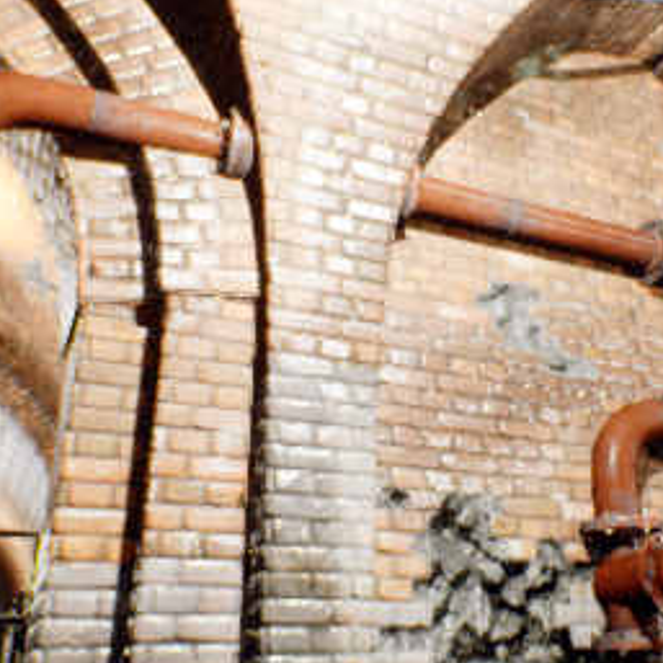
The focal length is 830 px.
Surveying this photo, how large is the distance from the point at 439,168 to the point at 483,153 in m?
0.33

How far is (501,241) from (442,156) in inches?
21.6

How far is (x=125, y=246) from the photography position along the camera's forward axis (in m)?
3.49

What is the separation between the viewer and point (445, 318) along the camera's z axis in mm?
3915

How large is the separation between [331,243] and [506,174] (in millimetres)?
1396

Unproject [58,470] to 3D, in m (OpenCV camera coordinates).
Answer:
(-1.02, 0.53, 3.32)

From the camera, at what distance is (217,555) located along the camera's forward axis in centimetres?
305

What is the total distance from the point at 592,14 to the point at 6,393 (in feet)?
24.2

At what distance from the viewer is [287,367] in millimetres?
3295

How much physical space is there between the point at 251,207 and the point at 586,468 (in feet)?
6.56

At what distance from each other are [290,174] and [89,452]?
1.37 meters

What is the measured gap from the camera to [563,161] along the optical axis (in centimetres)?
463

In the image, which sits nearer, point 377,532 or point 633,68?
point 377,532

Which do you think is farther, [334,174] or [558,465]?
[558,465]

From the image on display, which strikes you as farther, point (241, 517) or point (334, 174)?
point (334, 174)

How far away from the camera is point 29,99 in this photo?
11.0ft

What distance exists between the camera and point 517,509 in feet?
12.1

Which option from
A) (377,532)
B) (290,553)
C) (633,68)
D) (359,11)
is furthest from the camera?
(633,68)

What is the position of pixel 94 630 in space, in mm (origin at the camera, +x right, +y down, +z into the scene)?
(-794, 1029, 2969)

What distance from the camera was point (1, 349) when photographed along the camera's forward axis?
8.93 metres

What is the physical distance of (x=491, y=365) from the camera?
3914mm

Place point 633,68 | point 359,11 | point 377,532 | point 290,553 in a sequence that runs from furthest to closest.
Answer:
point 633,68 → point 359,11 → point 377,532 → point 290,553

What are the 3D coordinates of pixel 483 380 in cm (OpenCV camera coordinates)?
(74, 23, 387)
